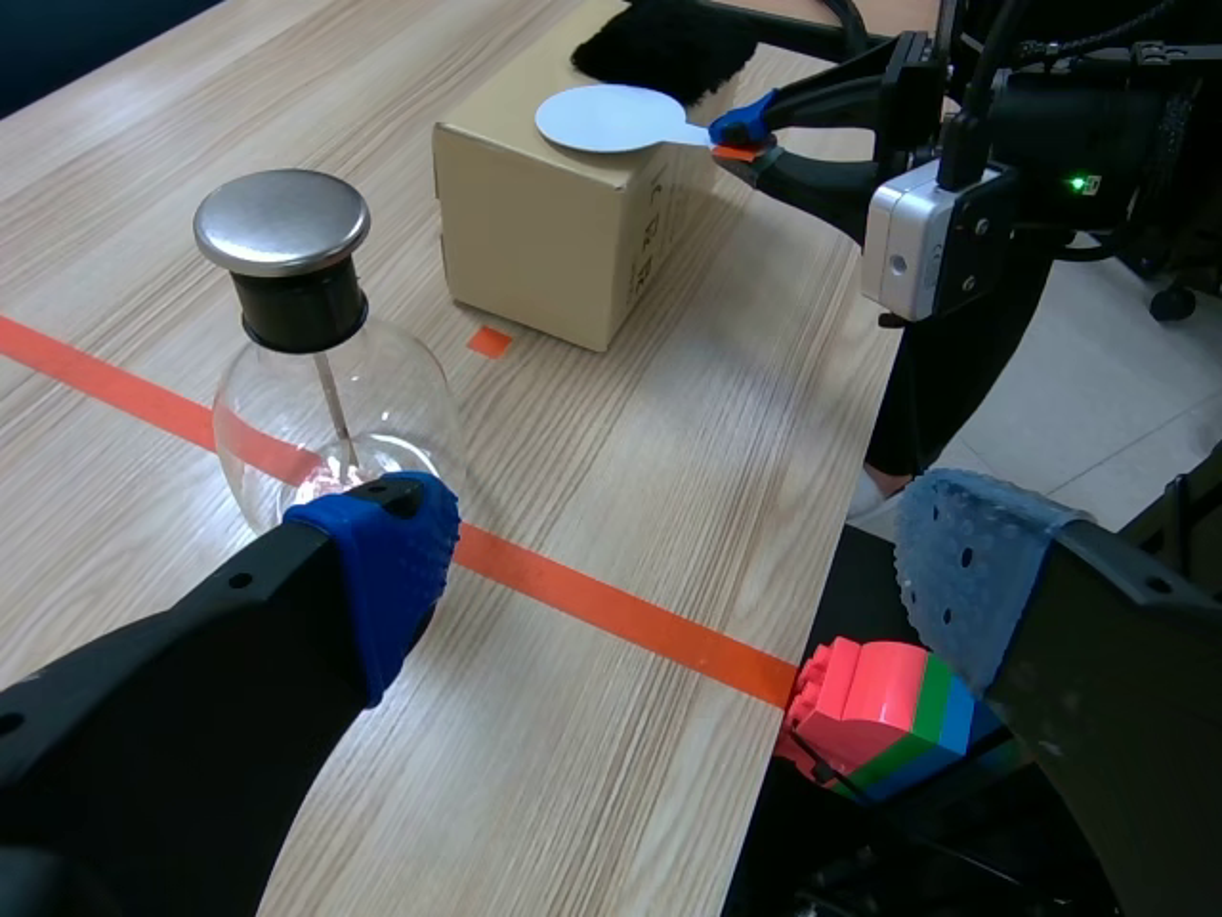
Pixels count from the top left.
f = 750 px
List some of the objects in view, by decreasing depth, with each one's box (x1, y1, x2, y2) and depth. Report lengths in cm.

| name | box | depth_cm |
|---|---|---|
| black fuzzy cloth | [573, 0, 758, 107] | 38.4 |
| beige cardboard box | [433, 0, 716, 352] | 35.8 |
| glass bottle | [195, 170, 466, 533] | 25.9 |
| colorful toy block | [775, 638, 976, 800] | 25.6 |

